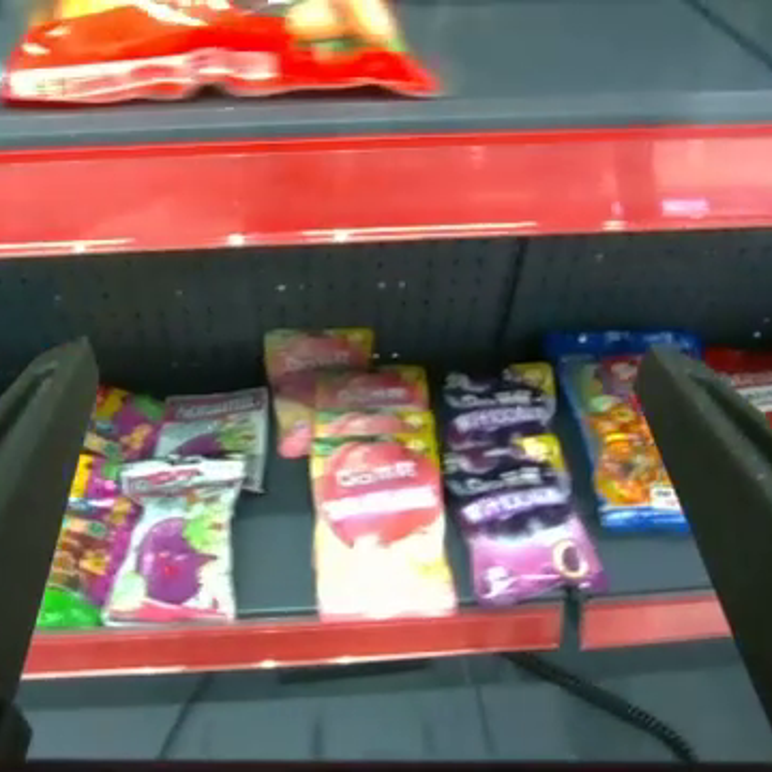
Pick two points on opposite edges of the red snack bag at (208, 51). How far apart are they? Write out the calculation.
True size ≈ 15.8 cm
Edges: (16, 51), (404, 51)
Size in pixels = 404 - 16 = 388 px
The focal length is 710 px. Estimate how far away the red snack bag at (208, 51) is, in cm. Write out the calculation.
Depth = focal length × true size / size in pixels = 710 × 15.8 / 388 = 28.9 cm
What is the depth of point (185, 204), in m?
0.275
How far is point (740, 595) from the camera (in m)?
0.097
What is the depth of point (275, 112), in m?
0.280
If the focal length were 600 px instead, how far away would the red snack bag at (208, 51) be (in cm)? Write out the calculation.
Depth = focal length × true size / size in pixels = 600 × 15.8 / 388 = 24.4 cm
